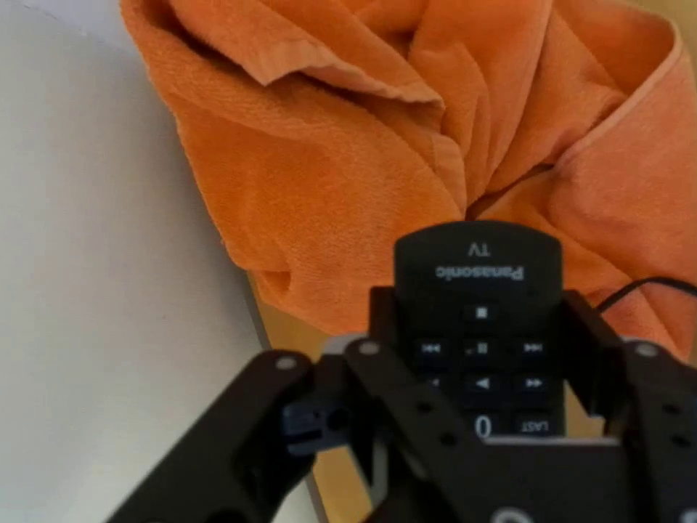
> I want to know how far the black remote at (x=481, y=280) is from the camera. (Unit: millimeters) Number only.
148
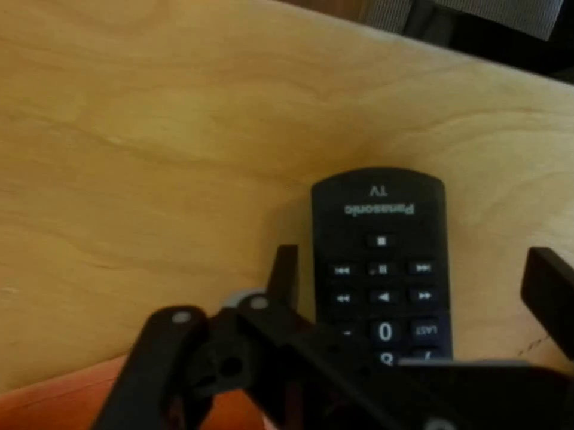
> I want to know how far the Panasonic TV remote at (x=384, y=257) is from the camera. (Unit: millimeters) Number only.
153
